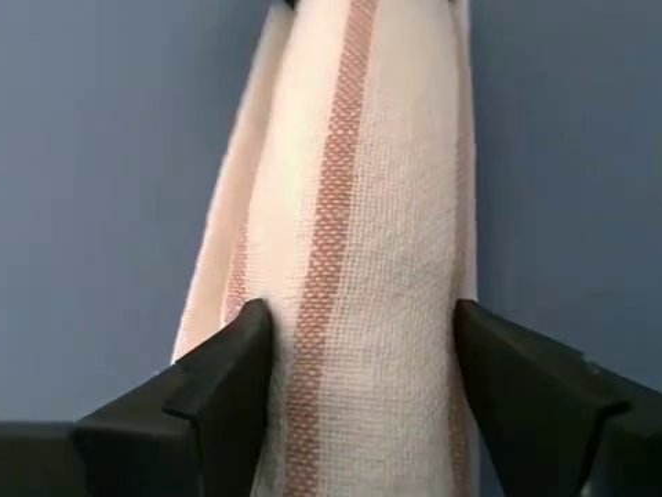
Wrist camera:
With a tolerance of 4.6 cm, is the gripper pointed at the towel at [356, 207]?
yes

